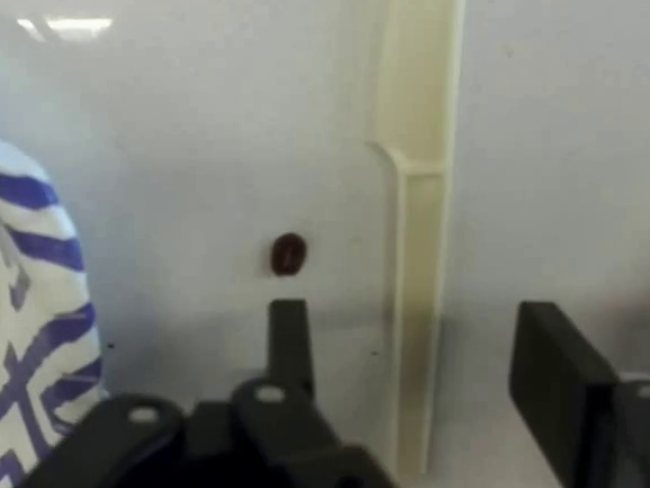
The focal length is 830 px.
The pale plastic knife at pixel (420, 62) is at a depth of 0.173 m.
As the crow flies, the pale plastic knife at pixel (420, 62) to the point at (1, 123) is 0.087 m.
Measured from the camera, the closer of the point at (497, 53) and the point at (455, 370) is the point at (497, 53).
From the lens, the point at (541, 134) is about 0.182 m away.
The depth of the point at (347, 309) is 0.192 m.
